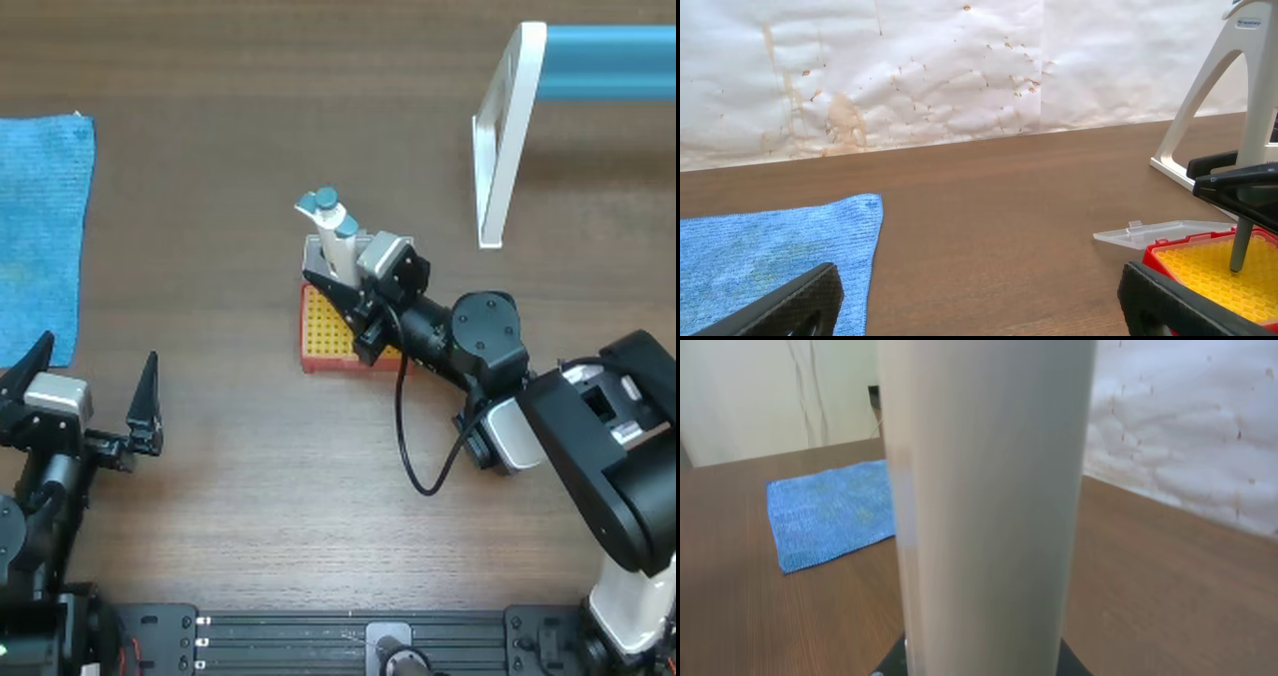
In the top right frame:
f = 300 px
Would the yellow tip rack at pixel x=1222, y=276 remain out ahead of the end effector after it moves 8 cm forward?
yes
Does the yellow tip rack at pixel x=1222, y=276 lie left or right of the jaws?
right
